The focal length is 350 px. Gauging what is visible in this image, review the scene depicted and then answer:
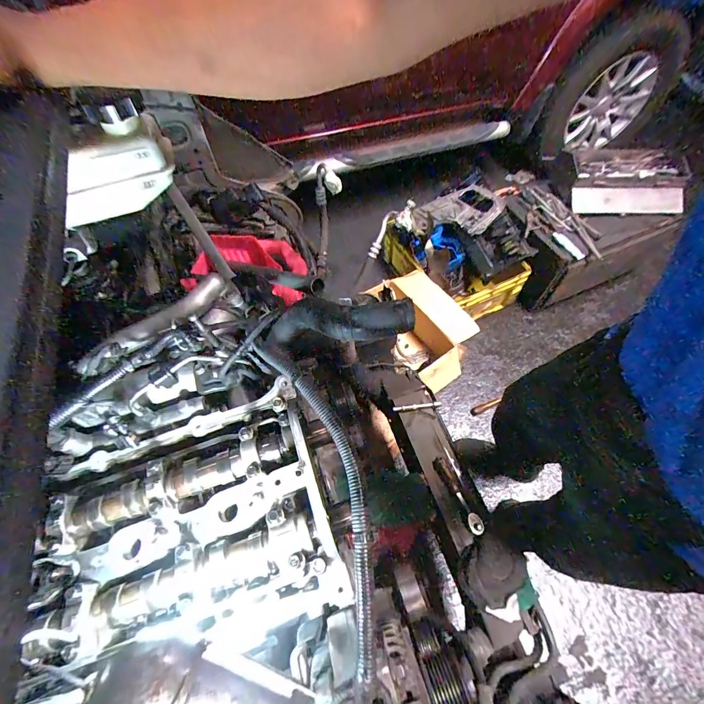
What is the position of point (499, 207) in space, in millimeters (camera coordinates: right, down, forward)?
(652, -639, 1573)

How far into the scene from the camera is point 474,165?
2.16 metres

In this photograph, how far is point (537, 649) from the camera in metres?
0.73

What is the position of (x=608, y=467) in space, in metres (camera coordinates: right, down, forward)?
(0.575, 0.258, 0.796)

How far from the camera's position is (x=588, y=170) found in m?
1.59

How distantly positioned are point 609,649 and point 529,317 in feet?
4.03

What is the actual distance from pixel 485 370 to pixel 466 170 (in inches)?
53.60

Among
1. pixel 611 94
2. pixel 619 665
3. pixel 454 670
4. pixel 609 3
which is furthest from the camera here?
pixel 611 94

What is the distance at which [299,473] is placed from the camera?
13.93 inches

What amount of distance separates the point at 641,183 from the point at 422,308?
1.13 meters

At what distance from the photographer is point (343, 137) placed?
1724 millimetres

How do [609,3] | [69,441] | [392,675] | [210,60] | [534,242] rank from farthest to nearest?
[609,3], [534,242], [69,441], [392,675], [210,60]

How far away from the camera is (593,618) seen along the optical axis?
3.484ft

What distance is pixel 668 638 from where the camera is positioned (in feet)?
3.40

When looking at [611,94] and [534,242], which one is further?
[611,94]

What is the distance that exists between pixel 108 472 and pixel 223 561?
0.19 metres

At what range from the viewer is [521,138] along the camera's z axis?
2.18 metres

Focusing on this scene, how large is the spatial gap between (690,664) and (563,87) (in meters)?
2.67

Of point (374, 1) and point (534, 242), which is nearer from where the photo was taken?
point (374, 1)

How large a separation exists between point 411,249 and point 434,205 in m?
0.23

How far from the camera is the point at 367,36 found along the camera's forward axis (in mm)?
400

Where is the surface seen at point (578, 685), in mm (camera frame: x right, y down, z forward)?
(631, 928, 988)

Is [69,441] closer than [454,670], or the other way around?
[69,441]
